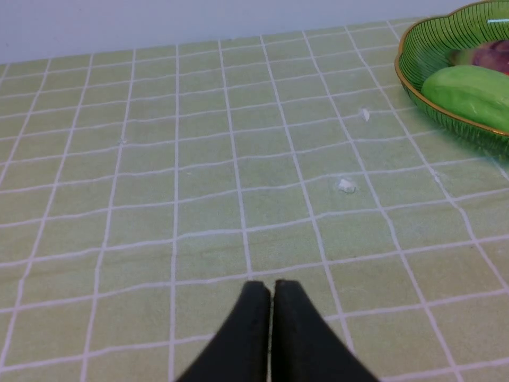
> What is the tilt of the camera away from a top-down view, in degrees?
50
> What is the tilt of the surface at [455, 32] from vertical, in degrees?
53
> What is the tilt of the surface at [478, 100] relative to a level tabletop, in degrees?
70
